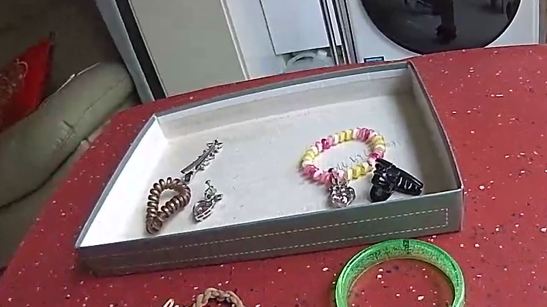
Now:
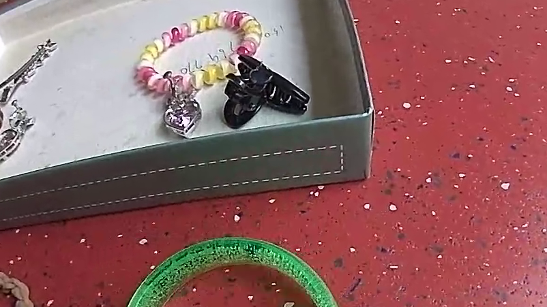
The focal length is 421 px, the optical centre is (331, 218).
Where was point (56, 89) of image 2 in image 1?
[233, 175]
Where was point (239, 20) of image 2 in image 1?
[368, 134]
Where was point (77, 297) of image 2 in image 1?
[280, 302]
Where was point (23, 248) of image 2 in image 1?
[229, 275]
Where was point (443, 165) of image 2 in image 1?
[506, 220]
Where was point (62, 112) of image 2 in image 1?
[243, 191]
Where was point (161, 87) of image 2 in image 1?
[323, 178]
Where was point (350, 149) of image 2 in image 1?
[451, 211]
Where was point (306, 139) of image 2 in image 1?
[421, 206]
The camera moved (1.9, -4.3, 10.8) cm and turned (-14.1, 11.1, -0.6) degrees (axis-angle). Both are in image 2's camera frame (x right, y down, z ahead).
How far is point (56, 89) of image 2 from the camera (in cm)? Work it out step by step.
Match in image 1: (233, 175)
Lens distortion: too large to triangulate
Depth ≈ 20.9 cm
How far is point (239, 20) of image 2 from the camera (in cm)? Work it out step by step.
Match in image 1: (368, 134)
Lens distortion: too large to triangulate
Depth ≈ 21.5 cm
